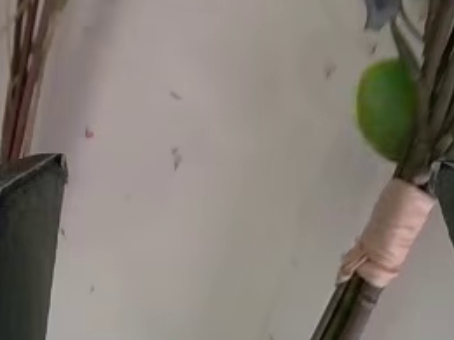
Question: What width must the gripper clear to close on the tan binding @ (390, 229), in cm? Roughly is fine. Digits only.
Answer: 1

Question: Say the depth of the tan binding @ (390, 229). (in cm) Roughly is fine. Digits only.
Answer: 16

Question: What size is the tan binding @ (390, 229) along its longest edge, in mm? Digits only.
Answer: 25

